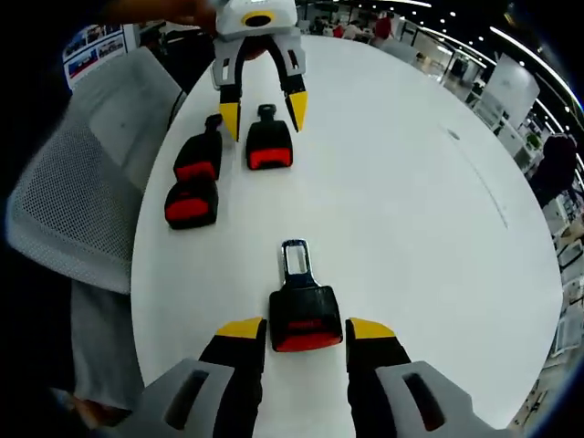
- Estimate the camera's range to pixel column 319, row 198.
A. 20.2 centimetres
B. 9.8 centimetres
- A
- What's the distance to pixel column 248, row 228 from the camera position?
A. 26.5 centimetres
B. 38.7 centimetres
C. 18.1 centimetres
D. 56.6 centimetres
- C
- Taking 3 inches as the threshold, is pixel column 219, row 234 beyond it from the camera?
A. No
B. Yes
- B
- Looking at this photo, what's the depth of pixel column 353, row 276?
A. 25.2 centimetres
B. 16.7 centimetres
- B
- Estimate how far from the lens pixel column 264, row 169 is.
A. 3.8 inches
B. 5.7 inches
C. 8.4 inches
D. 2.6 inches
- C
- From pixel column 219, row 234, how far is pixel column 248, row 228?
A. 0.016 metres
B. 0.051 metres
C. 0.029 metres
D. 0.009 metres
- C
